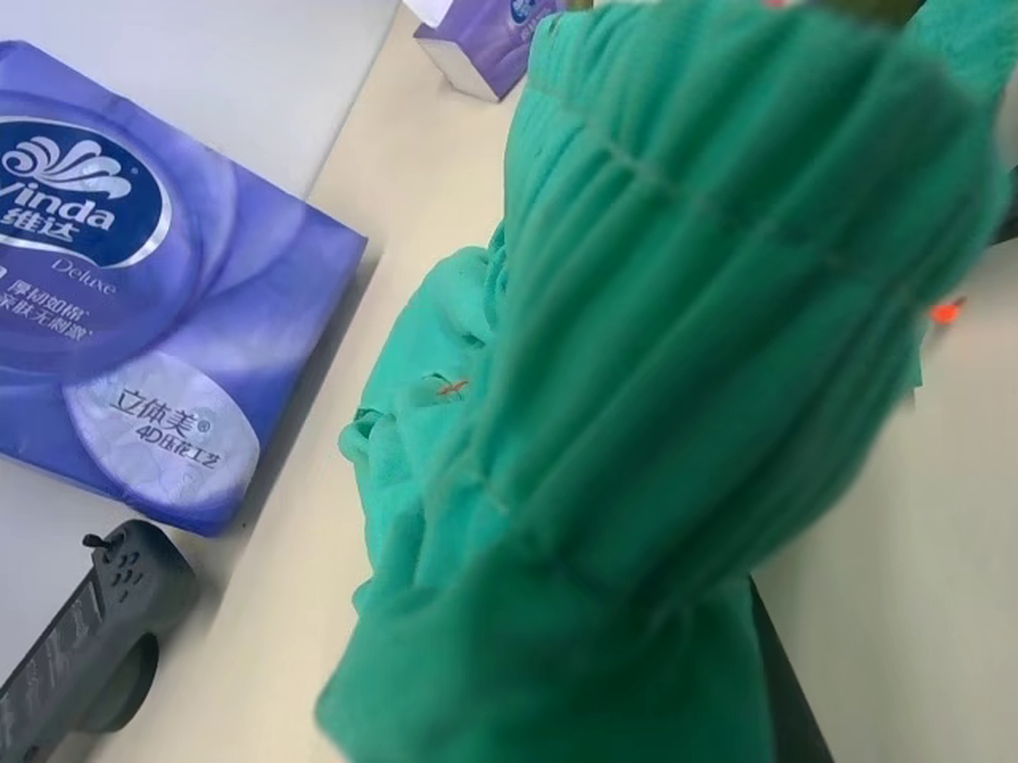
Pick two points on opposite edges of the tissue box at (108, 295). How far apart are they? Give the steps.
Real size ≈ 23.7 cm
Endpoints: (28, 462), (186, 137)
Size in the image = √((186 - 28)² + (462 - 137)²) = 361 px
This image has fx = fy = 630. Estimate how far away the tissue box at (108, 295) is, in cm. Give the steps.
Depth = focal length · real size / size in the image = 630 · 23.7 / 361 = 41.4 cm
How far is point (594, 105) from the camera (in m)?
0.09
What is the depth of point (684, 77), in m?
0.07
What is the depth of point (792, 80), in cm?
6.7
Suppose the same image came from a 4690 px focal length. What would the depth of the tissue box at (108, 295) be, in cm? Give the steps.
Depth = focal length · real size / size in the image = 4690 · 23.7 / 361 = 307.9 cm
